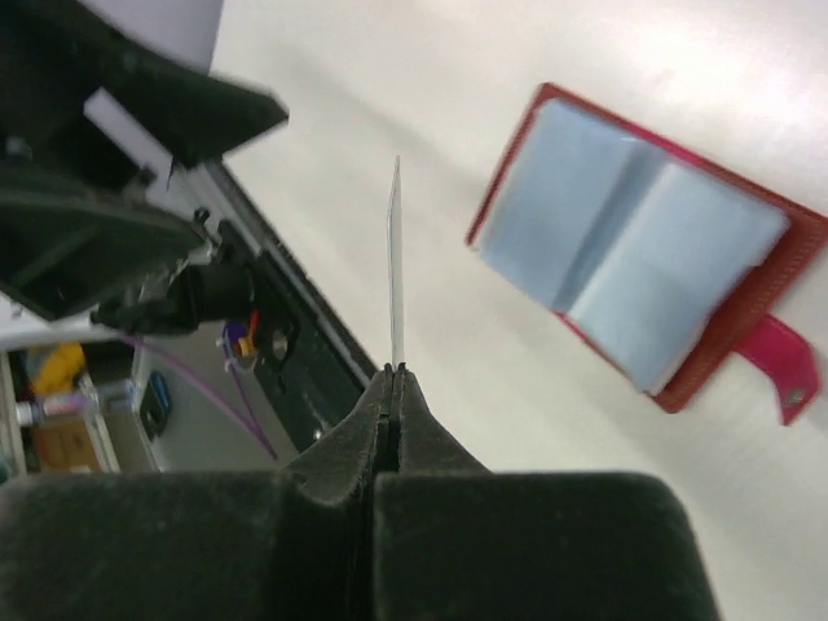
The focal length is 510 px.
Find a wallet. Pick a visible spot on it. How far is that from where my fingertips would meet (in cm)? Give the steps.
Where the fingertips would meet: at (396, 380), depth ≈ 14.9 cm
Wallet: at (663, 255), depth ≈ 22.8 cm
Forward = object depth − fingertip depth = 22.8 − 14.9 = 7.9 cm
Right of the fingertips ≈ 11.7 cm
Down from the fingertips ≈ -4.6 cm
Straight-line distance = √(forward² + right² + down²) = √(7.9² + 11.7² + (-4.6)²) = 14.8 cm
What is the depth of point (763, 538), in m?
0.220
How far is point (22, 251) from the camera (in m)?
0.187
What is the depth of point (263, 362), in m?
0.551
